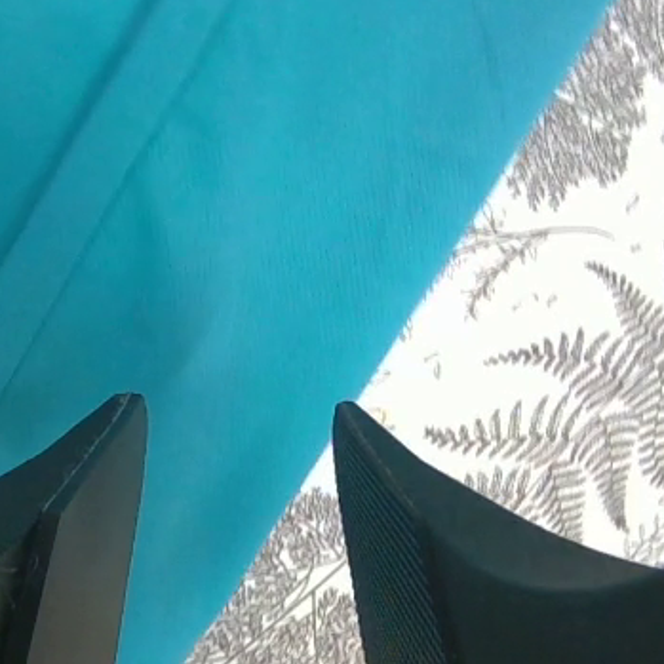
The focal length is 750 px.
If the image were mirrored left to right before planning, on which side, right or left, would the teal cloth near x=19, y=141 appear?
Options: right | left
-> right
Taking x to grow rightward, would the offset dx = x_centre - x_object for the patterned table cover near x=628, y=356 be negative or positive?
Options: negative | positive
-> negative
